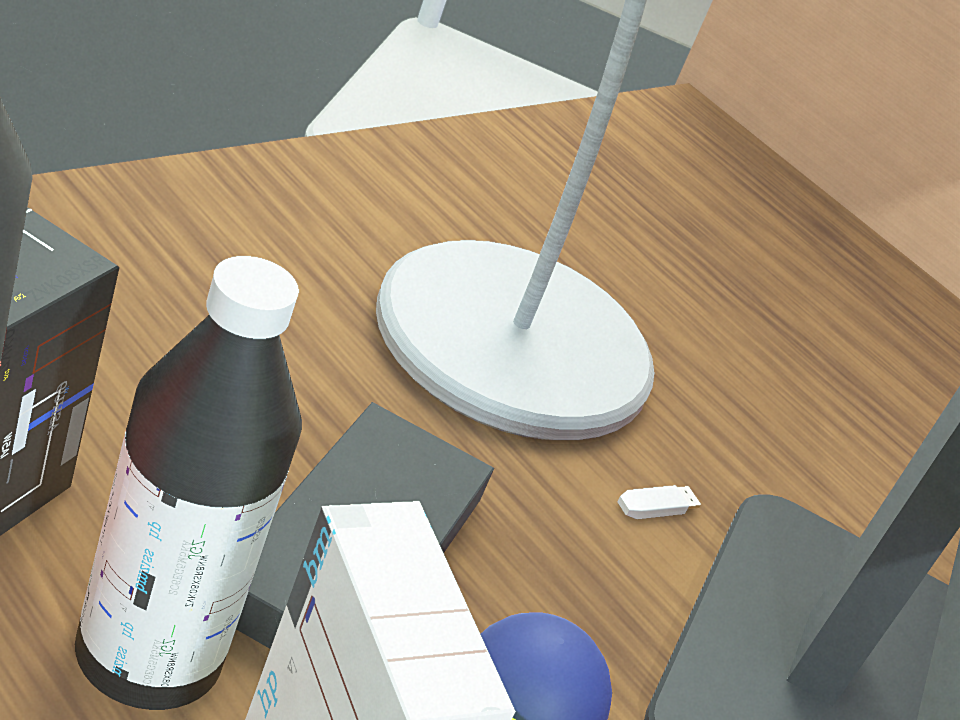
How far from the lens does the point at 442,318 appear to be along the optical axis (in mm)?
882

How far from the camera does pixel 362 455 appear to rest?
2.494 ft

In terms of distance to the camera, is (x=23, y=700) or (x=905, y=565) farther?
(x=905, y=565)

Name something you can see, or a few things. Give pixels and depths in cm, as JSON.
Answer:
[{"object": "bottle", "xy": [193, 496], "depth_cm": 56.4}]

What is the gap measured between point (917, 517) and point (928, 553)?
1.9 centimetres

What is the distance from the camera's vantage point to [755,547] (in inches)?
32.51

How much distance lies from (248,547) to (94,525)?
139mm

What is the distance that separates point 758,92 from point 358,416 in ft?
1.821

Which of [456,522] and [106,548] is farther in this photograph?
[456,522]

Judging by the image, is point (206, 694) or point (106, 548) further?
point (206, 694)

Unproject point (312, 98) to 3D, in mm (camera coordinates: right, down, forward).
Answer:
(-294, -459, 2728)

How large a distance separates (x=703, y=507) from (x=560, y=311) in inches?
5.94

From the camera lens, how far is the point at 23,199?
18.98 inches

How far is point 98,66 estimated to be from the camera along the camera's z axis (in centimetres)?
258.4

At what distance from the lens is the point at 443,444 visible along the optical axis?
2.579ft

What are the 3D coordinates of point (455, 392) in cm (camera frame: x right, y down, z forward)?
(-1.3, 1.8, 84.0)

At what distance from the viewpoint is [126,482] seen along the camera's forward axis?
57.9cm

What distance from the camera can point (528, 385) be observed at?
85.9 cm
